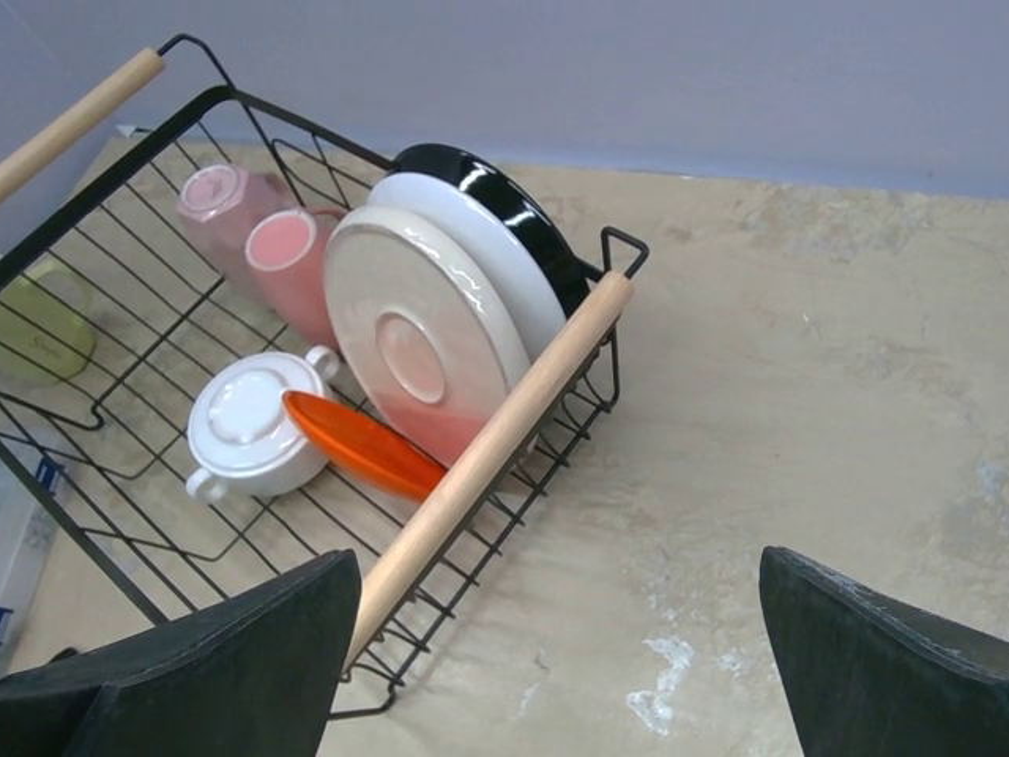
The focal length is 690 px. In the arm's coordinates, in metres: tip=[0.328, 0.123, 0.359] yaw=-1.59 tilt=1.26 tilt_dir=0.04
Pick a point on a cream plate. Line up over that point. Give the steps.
Cream plate: at (426, 330)
Where the gripper would land: (652, 703)
Offset right in the picture ≈ -0.123 m
Offset up in the picture ≈ 0.214 m
Picture right, in the arm's axes = (cos(yaw), sin(yaw)) = (cos(-1.59), sin(-1.59)) = (-0.019, -1.000)
Picture up, in the arm's axes = (-sin(yaw), cos(yaw)) = (1.000, -0.019)
Move = offset right · picture right + offset up · picture up = -0.123 · (-0.019, -1.000) + 0.214 · (1.000, -0.019) = (0.216, 0.119) m
Goal = tip + move = (0.328, 0.123) + (0.216, 0.119) = (0.544, 0.242) m
Distance to move = √(0.216² + 0.119²) = 0.247 m
Lined up to begin with (within 0.02 m)? 0.247 ≥ 0.02, so no
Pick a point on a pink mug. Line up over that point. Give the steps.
Pink mug: at (286, 243)
Where the gripper would land: (652, 703)
Offset right in the picture ≈ -0.243 m
Offset up in the picture ≈ 0.308 m
Picture right, in the arm's axes = (cos(yaw), sin(yaw)) = (cos(-1.59), sin(-1.59)) = (-0.019, -1.000)
Picture up, in the arm's axes = (-sin(yaw), cos(yaw)) = (1.000, -0.019)
Move = offset right · picture right + offset up · picture up = -0.243 · (-0.019, -1.000) + 0.308 · (1.000, -0.019) = (0.313, 0.237) m
Goal = tip + move = (0.328, 0.123) + (0.313, 0.237) = (0.641, 0.360) m
Distance to move = √(0.313² + 0.237²) = 0.393 m
Lined up to begin with (within 0.02 m)? 0.393 ≥ 0.02, so no
